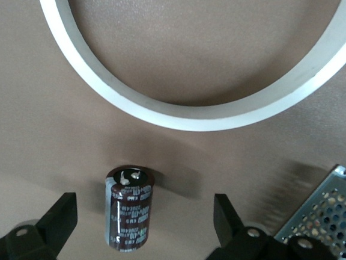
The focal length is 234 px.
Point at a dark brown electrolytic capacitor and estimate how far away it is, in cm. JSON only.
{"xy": [128, 208], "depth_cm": 13.7}
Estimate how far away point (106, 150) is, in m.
0.156
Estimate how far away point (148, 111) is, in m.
0.123
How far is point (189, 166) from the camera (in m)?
0.157
